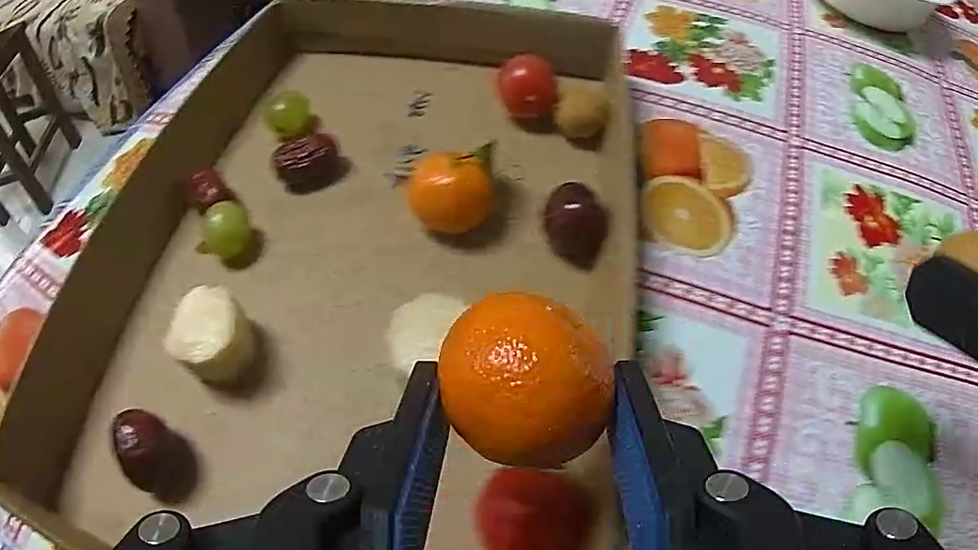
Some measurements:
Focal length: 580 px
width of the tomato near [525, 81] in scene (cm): 2.8
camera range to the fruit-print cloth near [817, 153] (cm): 28.8
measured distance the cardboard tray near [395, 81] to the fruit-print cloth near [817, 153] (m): 0.237
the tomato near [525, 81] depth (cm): 27.1
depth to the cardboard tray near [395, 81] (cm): 30.9
